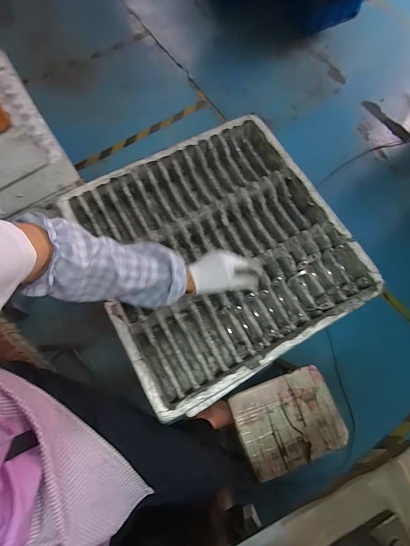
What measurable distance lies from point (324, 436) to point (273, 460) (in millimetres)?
151

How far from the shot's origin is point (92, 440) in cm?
45.0

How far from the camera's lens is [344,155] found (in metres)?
1.598

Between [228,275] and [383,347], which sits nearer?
[228,275]

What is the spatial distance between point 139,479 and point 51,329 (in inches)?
36.41

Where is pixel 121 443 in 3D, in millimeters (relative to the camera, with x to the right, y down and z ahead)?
(-158, 321, 523)

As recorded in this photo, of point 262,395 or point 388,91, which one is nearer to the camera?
point 262,395

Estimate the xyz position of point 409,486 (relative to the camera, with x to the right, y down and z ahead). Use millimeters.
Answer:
(274, 286, 376)

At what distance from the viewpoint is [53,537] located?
40.3 cm

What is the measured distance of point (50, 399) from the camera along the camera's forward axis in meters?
0.449

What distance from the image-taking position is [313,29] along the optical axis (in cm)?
198.0

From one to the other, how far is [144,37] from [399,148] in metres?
1.735

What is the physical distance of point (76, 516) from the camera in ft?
1.370

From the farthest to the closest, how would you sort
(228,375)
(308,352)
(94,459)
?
1. (308,352)
2. (228,375)
3. (94,459)

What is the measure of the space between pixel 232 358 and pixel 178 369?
12.2cm

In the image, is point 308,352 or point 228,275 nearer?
point 228,275

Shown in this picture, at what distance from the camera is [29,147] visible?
0.517m

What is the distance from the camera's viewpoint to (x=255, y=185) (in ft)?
2.241

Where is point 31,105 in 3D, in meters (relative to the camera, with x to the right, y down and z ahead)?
(-0.383, -0.369, 0.629)

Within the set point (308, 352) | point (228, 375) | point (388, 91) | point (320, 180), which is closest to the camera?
point (228, 375)

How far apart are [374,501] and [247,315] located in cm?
34.5

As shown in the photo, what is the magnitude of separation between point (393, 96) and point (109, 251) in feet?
7.050

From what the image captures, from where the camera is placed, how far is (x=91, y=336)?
122.8cm
